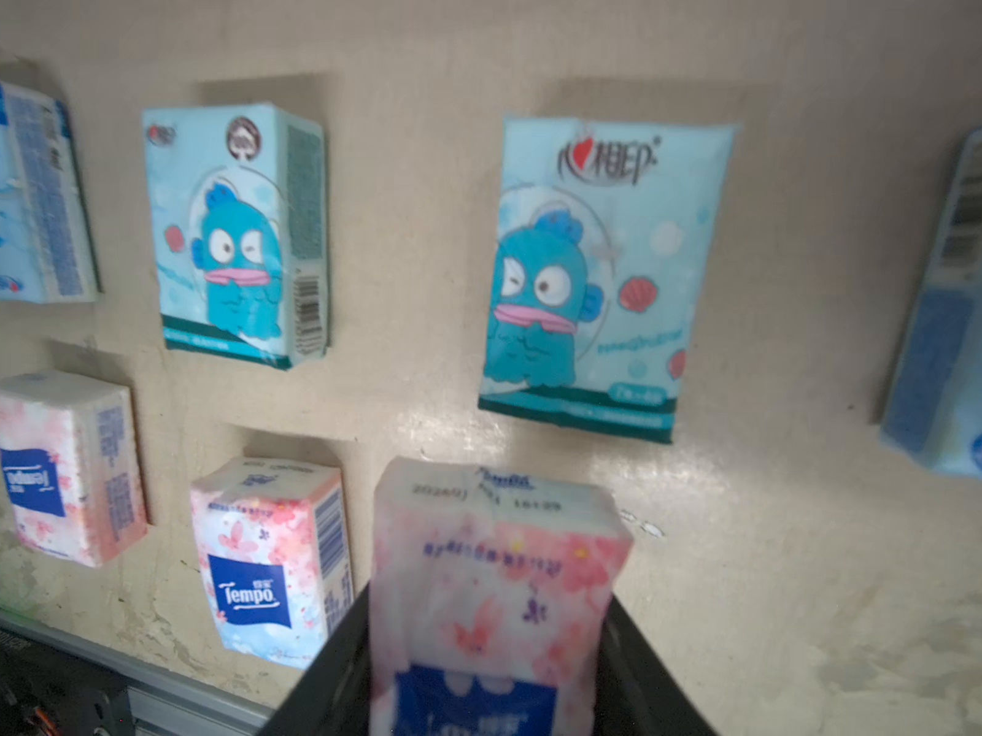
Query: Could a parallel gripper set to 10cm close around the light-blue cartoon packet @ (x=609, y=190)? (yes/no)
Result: Yes.
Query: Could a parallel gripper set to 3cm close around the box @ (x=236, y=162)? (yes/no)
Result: No.
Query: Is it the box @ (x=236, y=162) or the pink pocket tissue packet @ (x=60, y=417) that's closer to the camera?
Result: The box.
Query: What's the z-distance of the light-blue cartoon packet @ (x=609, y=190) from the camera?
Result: 97mm.
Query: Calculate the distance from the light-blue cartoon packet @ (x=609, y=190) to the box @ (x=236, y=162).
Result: 107mm.
